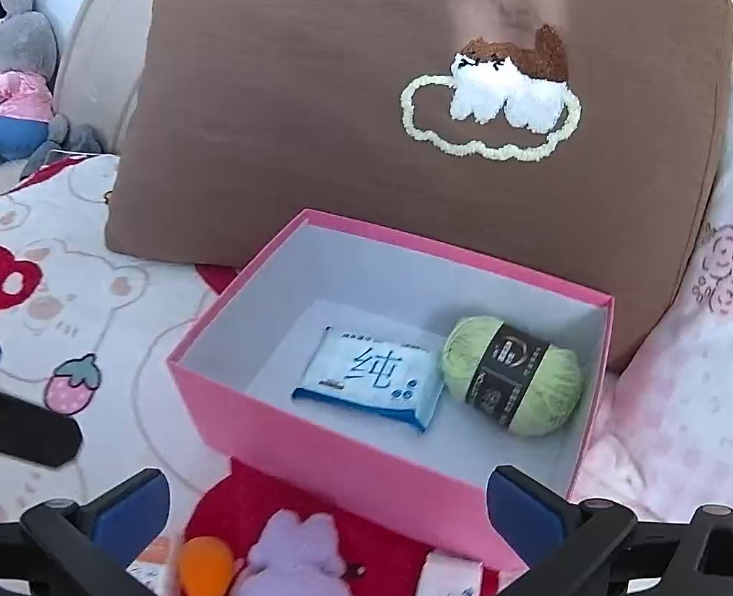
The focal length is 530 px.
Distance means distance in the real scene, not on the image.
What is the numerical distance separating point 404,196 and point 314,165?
0.302 ft

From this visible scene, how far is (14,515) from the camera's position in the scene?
357mm

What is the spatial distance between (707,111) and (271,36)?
0.407 meters

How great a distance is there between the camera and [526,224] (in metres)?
0.422

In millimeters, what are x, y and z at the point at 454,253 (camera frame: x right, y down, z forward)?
(74, -38, 449)

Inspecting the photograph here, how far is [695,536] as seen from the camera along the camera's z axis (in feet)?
0.230

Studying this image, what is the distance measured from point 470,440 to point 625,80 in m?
0.315

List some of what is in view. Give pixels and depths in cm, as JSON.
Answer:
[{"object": "orange sponge", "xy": [205, 569], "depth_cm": 32.4}, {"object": "brown pillow", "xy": [428, 126], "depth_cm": 43.9}, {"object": "blue wipes pack", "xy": [370, 376], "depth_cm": 46.1}, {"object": "purple plush", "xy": [297, 569], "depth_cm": 32.3}, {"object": "small white carton", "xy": [446, 587], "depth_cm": 32.8}, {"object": "green yarn ball", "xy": [514, 376], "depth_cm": 40.1}]

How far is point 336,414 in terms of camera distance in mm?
452

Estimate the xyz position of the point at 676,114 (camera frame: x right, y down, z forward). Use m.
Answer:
(0.237, -0.144, 0.346)

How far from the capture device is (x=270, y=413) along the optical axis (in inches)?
13.13

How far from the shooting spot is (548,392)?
1.283 ft

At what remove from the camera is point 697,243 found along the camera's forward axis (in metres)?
0.392

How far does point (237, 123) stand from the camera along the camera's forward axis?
20.18 inches

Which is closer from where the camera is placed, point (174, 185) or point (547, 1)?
point (547, 1)

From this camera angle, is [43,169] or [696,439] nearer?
[696,439]

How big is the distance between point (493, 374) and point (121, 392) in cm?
33.7

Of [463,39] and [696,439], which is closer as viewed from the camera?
[696,439]
